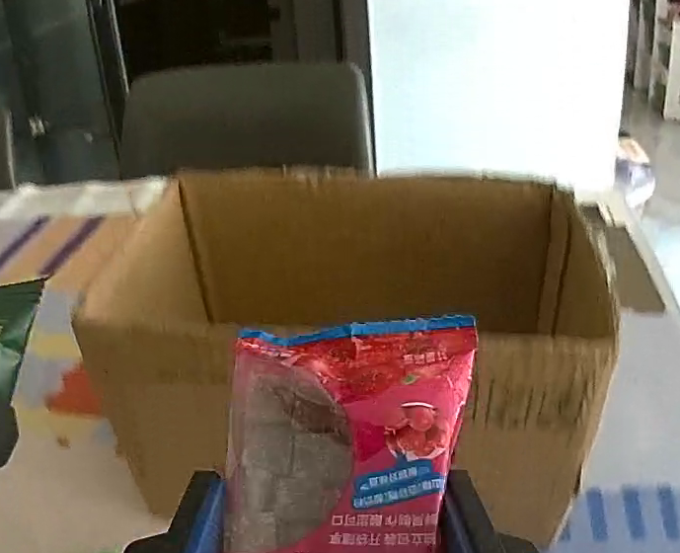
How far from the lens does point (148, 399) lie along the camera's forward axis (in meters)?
0.260

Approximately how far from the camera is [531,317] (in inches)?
14.71

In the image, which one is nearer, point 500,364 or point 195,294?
point 500,364

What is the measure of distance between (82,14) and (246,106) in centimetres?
108.2

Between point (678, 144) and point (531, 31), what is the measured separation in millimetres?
2086

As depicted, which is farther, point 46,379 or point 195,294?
point 46,379

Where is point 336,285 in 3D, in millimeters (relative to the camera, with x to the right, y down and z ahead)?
(-2, 6, 384)

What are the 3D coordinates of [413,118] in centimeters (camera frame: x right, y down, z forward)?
(17.5, -38.1, 142.1)

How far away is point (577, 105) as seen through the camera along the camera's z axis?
132.5cm

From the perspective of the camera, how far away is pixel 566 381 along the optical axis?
21.7 centimetres

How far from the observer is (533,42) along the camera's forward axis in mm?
1268

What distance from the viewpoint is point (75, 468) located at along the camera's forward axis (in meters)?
0.361

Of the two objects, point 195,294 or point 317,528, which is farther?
point 195,294

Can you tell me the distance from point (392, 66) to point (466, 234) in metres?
1.114

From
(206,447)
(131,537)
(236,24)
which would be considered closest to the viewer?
(206,447)

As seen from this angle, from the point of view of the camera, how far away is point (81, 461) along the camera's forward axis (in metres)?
0.367

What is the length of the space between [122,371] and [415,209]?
185 millimetres

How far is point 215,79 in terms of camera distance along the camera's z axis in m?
0.824

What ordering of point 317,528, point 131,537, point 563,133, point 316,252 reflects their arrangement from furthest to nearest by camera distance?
1. point 563,133
2. point 316,252
3. point 131,537
4. point 317,528

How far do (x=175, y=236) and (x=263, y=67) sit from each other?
53.0 centimetres

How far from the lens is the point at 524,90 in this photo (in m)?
1.331

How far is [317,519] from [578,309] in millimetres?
223

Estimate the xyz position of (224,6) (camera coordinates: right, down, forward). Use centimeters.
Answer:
(-65.7, -157.1, 323.9)
